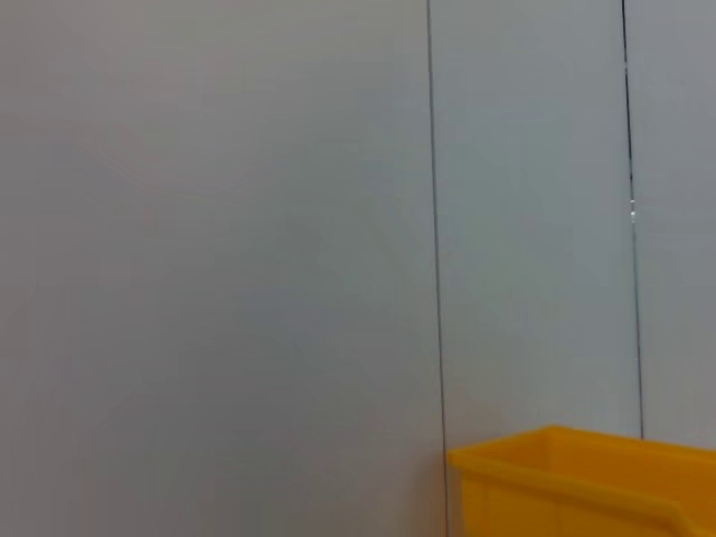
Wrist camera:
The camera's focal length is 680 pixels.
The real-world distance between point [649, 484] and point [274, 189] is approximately 37.7 centimeters.
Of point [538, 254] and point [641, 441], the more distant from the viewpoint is point [538, 254].
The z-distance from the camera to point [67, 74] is 37.2 centimeters.
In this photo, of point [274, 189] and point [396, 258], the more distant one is point [396, 258].
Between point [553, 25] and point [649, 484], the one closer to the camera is point [649, 484].
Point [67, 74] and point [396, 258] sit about 27.3 centimeters from each other.
